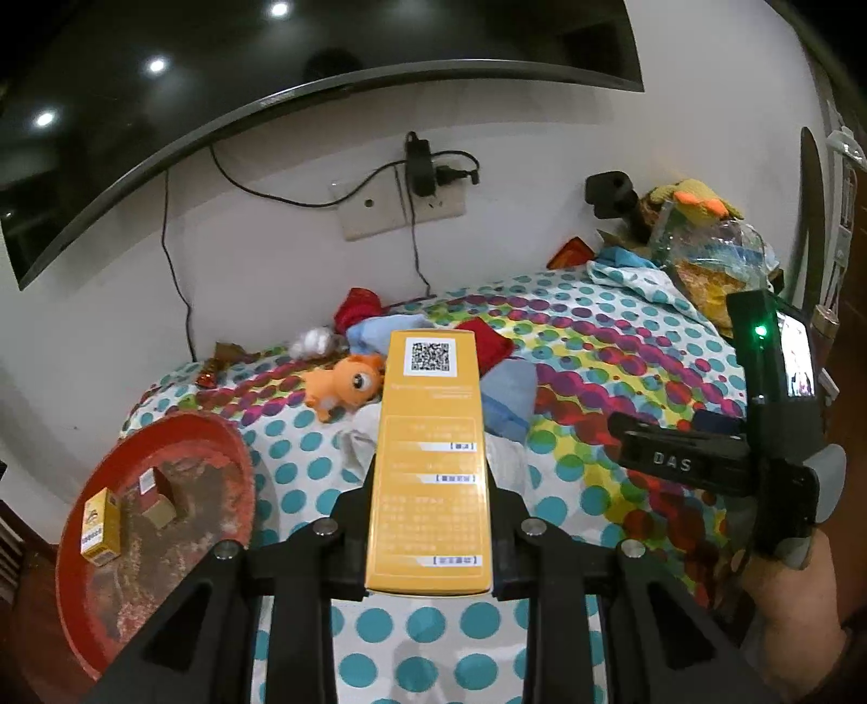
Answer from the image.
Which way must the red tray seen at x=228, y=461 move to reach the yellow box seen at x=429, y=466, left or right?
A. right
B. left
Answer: A
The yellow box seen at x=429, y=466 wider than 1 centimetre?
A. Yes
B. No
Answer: A
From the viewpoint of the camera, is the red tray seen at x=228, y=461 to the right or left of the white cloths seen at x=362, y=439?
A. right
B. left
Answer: B
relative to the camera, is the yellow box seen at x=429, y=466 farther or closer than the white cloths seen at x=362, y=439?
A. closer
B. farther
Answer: A
